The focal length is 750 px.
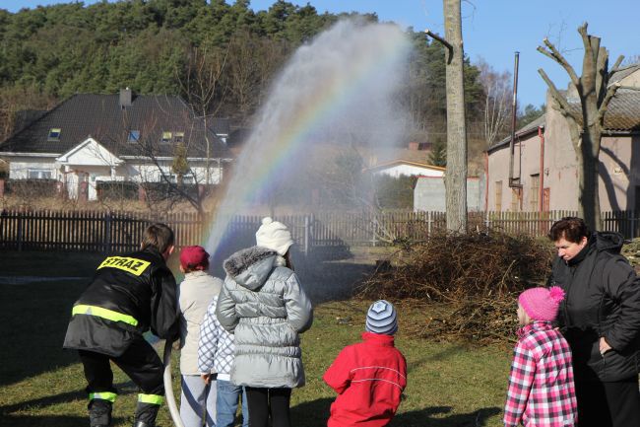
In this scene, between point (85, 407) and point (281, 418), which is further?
point (85, 407)

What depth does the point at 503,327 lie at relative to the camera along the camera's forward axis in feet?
34.7

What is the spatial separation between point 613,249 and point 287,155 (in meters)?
21.1

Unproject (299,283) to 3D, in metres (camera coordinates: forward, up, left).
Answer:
(5.00, -0.46, 0.13)

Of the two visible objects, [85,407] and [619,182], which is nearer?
[85,407]

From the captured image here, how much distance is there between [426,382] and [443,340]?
2.51m

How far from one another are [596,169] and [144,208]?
18488 millimetres

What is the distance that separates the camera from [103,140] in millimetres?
50344

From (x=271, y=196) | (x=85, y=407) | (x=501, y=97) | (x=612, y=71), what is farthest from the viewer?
(x=501, y=97)

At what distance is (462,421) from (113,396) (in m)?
3.06

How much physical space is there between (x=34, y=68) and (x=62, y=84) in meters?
3.69

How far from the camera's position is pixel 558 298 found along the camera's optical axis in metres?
4.52

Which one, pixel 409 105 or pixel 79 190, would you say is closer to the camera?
pixel 79 190

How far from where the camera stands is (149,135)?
1246 inches

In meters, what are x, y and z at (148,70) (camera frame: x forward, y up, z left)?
(67.00, 12.69, 15.27)

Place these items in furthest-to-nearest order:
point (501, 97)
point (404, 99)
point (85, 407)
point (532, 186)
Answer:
point (501, 97)
point (404, 99)
point (532, 186)
point (85, 407)

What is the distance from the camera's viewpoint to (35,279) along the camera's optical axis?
18.6 m

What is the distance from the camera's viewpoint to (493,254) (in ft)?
40.5

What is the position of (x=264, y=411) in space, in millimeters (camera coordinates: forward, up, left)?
(4984, -1309, 368)

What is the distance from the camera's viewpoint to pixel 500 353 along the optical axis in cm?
995

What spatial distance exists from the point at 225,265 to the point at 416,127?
62.0 m

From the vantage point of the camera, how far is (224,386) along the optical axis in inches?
214

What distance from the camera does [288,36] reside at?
63.3 m
